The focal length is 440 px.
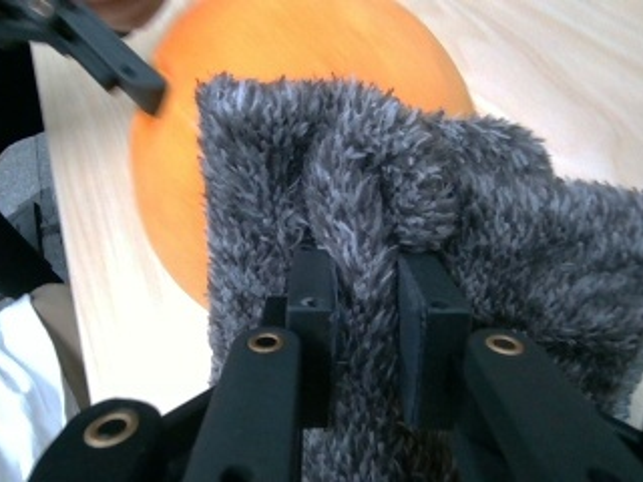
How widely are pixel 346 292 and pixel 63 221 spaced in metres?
0.238

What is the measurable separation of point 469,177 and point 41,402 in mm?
312

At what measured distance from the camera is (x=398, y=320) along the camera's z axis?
84 mm

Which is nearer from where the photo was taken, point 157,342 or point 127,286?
point 157,342

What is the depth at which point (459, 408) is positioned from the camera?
71 millimetres

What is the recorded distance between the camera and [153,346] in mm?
195

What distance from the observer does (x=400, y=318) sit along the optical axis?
8.3 cm

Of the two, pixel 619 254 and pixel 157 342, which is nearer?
pixel 619 254

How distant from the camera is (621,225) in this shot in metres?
0.084

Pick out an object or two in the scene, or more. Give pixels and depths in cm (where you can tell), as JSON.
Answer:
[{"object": "grey fuzzy cloth", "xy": [493, 231], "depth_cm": 8.6}, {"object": "orange plush toy", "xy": [292, 61]}]

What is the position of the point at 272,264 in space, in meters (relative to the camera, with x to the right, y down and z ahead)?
(-0.010, 0.005, 0.092)

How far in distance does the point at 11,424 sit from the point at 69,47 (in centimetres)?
24.4

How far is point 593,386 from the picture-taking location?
92mm

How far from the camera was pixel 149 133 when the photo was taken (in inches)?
5.35

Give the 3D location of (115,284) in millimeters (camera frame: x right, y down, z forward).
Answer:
(-105, 22, 221)

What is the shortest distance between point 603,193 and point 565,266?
16mm

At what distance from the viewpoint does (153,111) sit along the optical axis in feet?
0.445

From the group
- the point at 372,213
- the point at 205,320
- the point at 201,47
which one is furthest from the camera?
the point at 205,320
